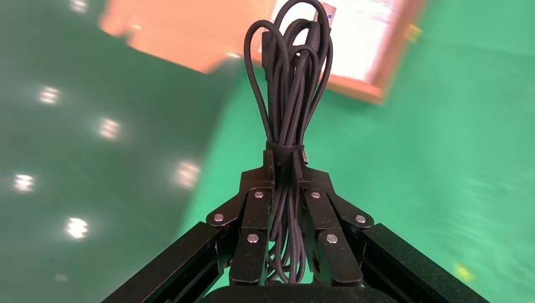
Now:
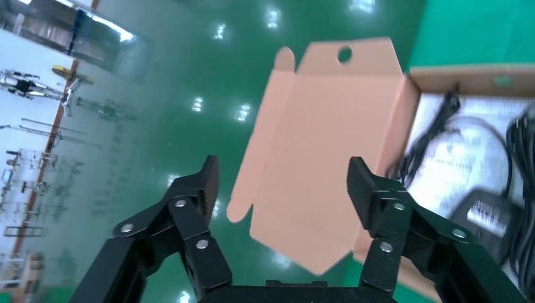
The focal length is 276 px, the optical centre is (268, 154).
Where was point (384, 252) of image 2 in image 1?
on the gripper
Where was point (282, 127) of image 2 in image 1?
out of view
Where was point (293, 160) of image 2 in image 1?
out of view
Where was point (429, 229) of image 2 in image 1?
on the gripper
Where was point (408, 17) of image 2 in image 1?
out of view
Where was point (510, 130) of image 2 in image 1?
out of view
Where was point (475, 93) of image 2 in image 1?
out of view
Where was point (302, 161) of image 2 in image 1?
out of view
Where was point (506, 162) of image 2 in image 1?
out of view
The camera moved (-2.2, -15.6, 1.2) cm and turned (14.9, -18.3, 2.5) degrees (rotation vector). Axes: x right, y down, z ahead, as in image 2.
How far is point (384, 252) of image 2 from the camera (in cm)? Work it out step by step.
Match in image 1: it moves with the camera, so can't triangulate
Depth by eye ≈ 8.9 cm
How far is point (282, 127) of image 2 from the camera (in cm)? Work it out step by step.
Match in image 1: out of view, so can't triangulate
Depth by eye ≈ 45.2 cm
